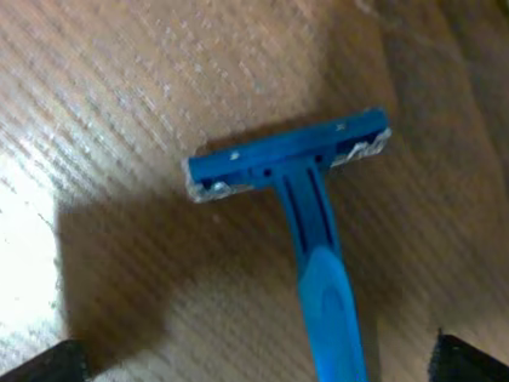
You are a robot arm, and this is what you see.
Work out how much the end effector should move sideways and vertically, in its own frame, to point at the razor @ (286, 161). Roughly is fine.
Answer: 9 mm right, 47 mm up
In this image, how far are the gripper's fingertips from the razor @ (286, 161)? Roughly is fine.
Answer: 48 mm
